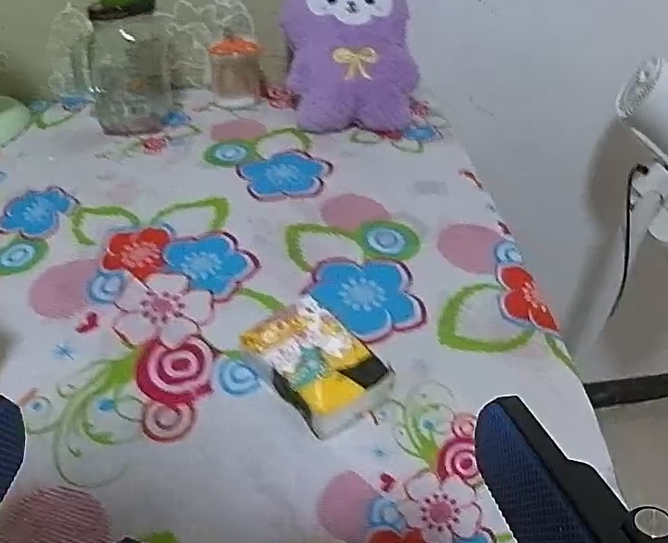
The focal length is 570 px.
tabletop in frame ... Yes.
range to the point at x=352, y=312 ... 35.8 cm.
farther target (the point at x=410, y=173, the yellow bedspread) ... Yellow bedspread not found.
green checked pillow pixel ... No green checked pillow in this image.
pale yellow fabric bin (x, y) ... Not in frame.
